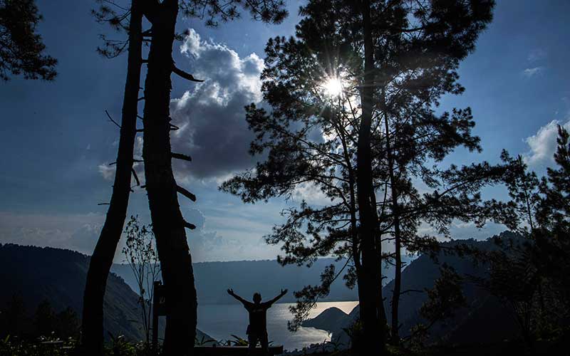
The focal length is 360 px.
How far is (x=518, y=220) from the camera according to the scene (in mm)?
9133

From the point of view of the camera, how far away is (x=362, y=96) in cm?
873

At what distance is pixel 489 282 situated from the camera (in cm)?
793

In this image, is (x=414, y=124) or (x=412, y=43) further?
(x=414, y=124)

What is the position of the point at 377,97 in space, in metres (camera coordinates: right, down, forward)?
(2.30, -2.02, 9.03)

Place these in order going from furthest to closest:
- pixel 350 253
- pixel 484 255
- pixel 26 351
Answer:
1. pixel 350 253
2. pixel 484 255
3. pixel 26 351

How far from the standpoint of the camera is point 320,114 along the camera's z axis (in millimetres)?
9984

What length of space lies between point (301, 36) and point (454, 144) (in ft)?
16.6

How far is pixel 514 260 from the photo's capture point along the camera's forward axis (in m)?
8.80

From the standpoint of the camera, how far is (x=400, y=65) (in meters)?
8.59

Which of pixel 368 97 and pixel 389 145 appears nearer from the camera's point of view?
pixel 368 97

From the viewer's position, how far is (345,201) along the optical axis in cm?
1109

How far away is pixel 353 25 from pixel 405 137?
3278mm

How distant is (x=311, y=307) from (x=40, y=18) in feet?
33.1

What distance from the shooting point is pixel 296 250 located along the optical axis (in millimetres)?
11000

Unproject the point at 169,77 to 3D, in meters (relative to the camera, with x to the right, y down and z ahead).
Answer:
(-1.34, -1.17, 4.20)

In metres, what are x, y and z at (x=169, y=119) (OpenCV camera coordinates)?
(-1.32, -0.67, 4.14)

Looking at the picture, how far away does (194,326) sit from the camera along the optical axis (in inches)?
137

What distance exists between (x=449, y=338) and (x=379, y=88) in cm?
8436

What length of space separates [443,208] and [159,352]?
309 inches

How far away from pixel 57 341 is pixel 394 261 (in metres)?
10.5

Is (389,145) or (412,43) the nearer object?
(412,43)

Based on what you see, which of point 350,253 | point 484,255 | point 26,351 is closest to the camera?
point 26,351
